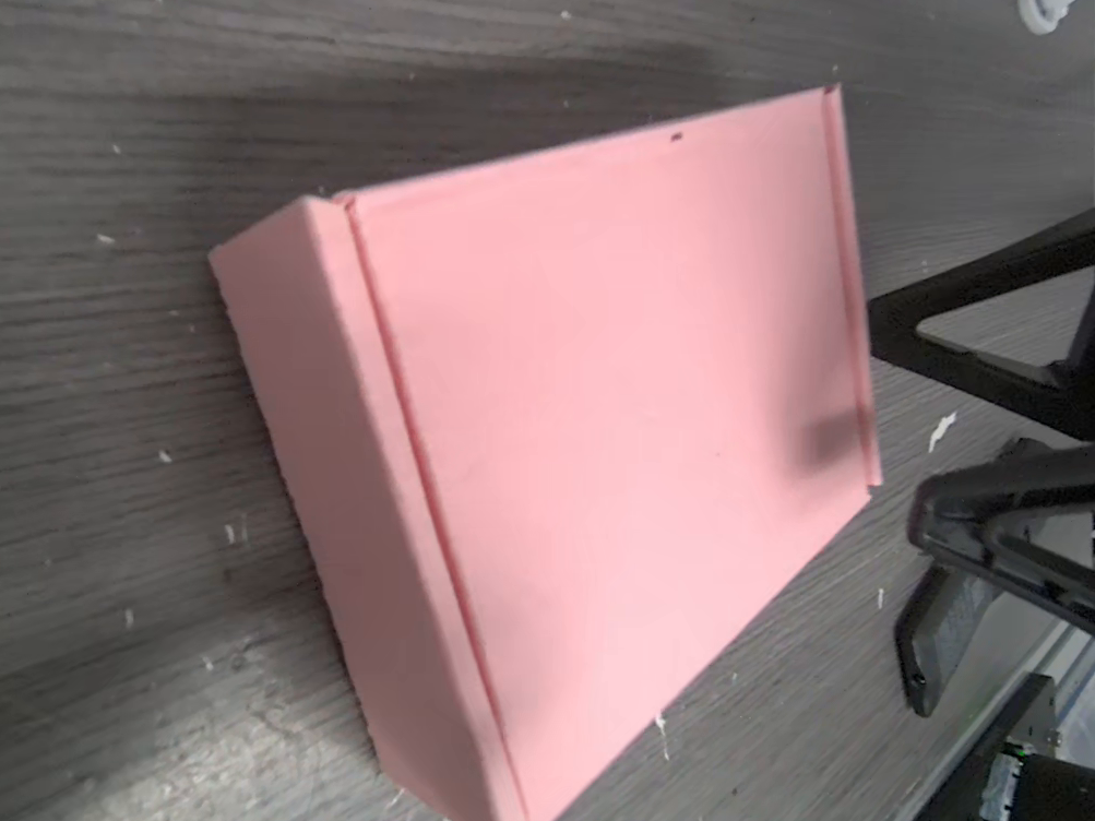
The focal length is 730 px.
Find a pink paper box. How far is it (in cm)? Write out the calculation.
Pixel: (560, 345)
Edge pixels: (520, 156), (642, 729)
Size in the image = sqrt((642 - 520)**2 + (729 - 156)**2) = 586 px
True size ~ 10.0 cm
Depth = focal length * true size / size in the image = 730 * 10.0 / 586 = 12.5 cm
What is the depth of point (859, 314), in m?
0.19
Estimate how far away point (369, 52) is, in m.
0.15
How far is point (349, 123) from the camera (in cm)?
14.4
